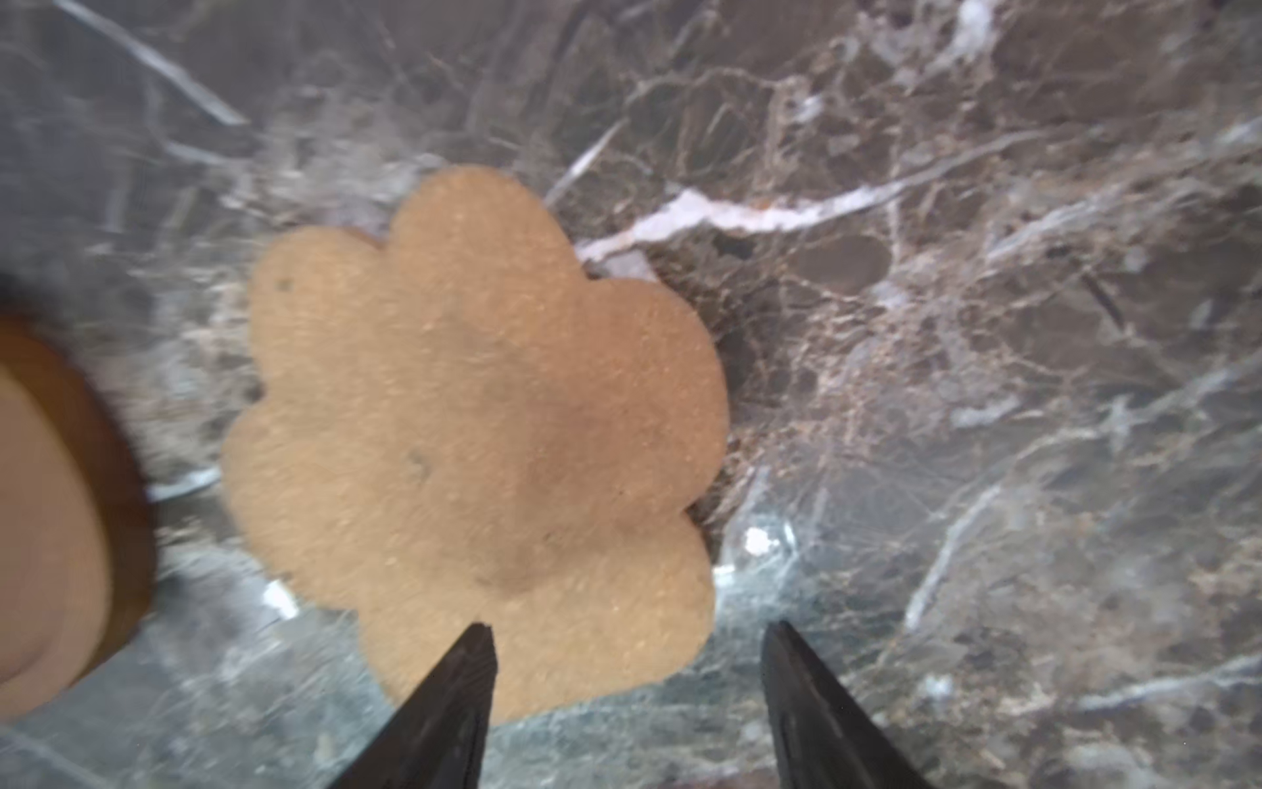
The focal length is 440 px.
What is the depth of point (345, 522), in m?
0.104
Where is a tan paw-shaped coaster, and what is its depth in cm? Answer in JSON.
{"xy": [470, 458], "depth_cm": 10.0}
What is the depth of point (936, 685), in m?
0.121
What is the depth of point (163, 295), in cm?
9.8
